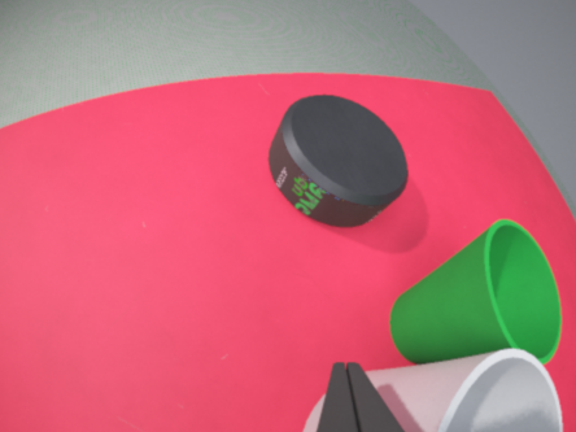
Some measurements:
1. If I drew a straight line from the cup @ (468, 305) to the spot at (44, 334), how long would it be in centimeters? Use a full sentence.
Taking depth into account, the cup @ (468, 305) and the spot at (44, 334) are 18.5 centimeters apart.
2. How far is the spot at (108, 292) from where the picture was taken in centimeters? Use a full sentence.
Measured from the camera, the spot at (108, 292) is 12.5 centimeters away.
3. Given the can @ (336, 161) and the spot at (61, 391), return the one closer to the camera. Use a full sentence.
Of the can @ (336, 161) and the spot at (61, 391), nearest the camera position is the spot at (61, 391).
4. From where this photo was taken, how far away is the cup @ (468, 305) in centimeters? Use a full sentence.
In this image, the depth of the cup @ (468, 305) is roughly 10.4 centimeters.
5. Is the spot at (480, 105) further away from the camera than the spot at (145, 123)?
yes
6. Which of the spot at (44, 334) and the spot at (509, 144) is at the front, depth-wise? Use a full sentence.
Measured from the camera, the closer of the spot at (44, 334) and the spot at (509, 144) is the spot at (44, 334).
